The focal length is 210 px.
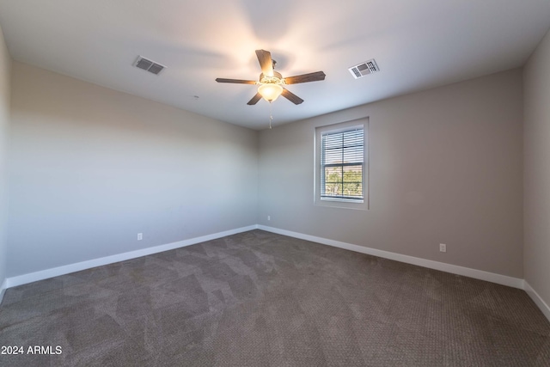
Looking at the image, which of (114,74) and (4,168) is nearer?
(4,168)

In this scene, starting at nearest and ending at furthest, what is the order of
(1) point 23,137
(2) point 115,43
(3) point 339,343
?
(3) point 339,343, (2) point 115,43, (1) point 23,137

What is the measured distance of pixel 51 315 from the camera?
204 centimetres

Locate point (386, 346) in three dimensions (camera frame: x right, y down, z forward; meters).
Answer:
(0.89, 1.30, 1.66)

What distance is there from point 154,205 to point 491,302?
4.90 metres

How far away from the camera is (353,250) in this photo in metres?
3.94

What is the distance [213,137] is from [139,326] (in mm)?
3687

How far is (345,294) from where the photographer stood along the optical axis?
2434mm

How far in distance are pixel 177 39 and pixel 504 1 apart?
2876 millimetres

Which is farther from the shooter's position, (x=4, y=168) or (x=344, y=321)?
(x=4, y=168)

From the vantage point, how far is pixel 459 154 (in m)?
2.94

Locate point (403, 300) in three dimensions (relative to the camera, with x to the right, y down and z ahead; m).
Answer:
(1.42, 1.29, 2.30)

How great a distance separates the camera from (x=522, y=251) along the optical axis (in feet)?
8.38

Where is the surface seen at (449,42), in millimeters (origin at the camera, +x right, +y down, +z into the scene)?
(1795, -1454, 2146)

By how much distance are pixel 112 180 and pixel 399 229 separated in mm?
4729

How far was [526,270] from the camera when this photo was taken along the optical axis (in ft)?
8.11

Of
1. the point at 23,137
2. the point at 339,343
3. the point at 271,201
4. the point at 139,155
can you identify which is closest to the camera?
the point at 339,343

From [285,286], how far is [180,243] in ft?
8.30

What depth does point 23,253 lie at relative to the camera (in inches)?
104

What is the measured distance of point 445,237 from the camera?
3.04m

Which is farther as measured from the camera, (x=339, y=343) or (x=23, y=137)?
(x=23, y=137)

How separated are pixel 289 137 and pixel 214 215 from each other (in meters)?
2.53

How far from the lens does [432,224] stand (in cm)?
314
